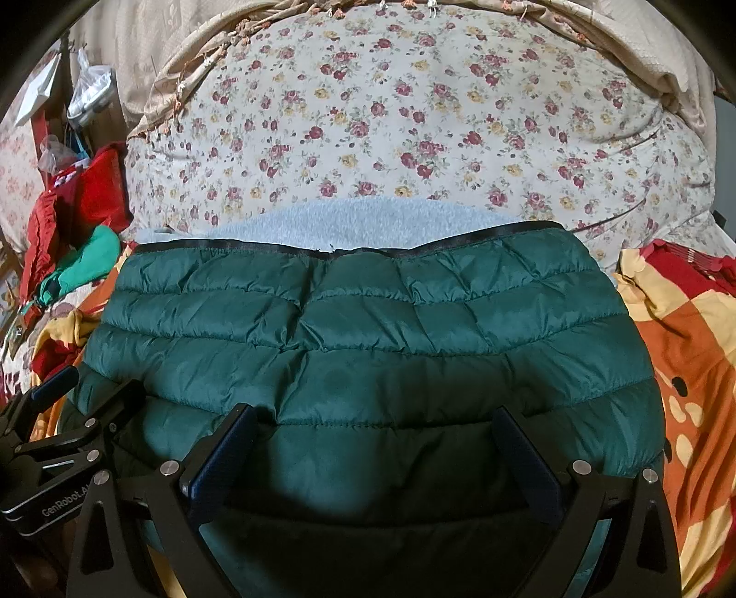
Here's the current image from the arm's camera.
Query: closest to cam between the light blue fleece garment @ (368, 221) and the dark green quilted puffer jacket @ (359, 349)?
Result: The dark green quilted puffer jacket.
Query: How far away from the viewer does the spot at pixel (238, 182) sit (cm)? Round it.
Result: 44cm.
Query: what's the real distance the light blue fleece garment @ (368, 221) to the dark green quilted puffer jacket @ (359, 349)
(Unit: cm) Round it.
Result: 27cm.
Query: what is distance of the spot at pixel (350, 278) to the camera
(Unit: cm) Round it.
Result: 18cm.
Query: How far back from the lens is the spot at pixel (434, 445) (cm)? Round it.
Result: 11cm.
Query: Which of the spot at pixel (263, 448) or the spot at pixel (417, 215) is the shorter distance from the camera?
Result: The spot at pixel (263, 448).
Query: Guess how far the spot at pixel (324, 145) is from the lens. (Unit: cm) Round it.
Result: 39cm.
